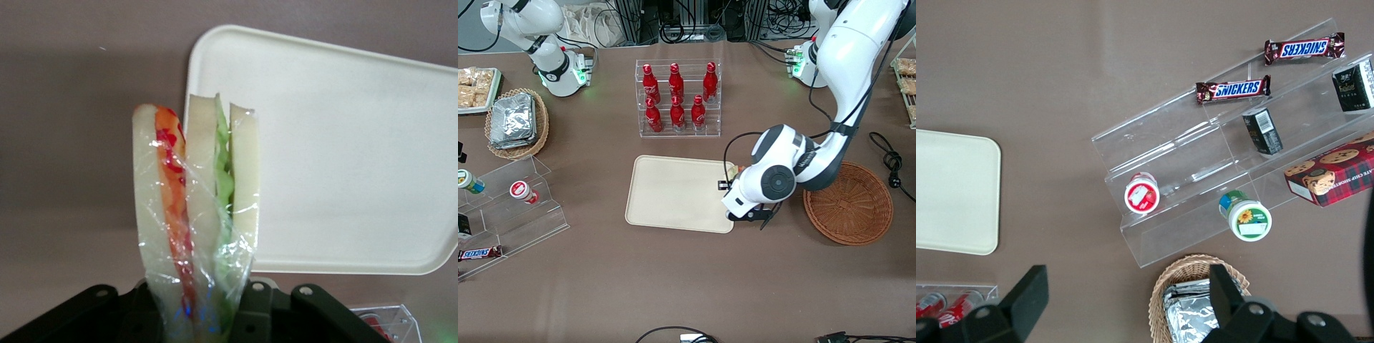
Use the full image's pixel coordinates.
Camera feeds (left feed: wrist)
the tray located at (343, 158) camera distance (m): 0.30
the sandwich located at (196, 214) z distance from camera (m): 0.10
estimated 3D distance, the tray located at (343, 158) to the sandwich located at (196, 214) (m): 0.24
foreground pick, the spot at (143, 26) vs the spot at (124, 265): spot at (143, 26)
